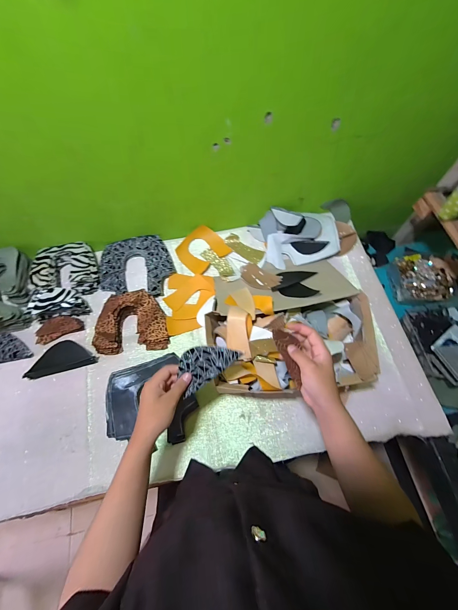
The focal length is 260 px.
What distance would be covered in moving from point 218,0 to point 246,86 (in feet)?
0.383

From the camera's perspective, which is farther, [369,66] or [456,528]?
[456,528]

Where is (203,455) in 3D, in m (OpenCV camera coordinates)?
(-0.054, 0.316, 0.553)

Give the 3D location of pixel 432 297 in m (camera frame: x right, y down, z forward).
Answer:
(0.595, -0.022, 0.772)

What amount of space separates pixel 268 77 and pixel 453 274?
0.751 metres

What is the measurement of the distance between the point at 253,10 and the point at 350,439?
634mm

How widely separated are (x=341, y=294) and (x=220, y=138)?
41.7 centimetres

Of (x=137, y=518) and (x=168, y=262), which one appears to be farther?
(x=168, y=262)

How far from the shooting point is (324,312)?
2.072 feet

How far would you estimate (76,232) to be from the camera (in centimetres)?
71.8

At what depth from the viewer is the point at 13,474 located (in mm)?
551

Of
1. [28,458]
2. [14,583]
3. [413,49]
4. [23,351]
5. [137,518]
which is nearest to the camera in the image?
[137,518]

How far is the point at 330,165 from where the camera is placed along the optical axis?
66.0 cm

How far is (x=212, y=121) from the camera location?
1.686 feet

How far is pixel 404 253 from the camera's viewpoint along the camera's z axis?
89.5 cm

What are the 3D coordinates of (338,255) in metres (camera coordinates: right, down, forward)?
(0.309, -0.140, 0.747)

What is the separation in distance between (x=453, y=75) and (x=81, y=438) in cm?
113.3

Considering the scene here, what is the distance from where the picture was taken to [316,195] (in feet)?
2.425

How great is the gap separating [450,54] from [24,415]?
117.8 centimetres

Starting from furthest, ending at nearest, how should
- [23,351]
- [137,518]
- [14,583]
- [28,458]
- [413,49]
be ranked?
[14,583] → [23,351] → [28,458] → [413,49] → [137,518]

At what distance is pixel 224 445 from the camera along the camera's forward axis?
0.564 meters

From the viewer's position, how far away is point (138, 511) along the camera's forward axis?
1.188ft

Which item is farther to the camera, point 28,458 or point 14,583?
point 14,583
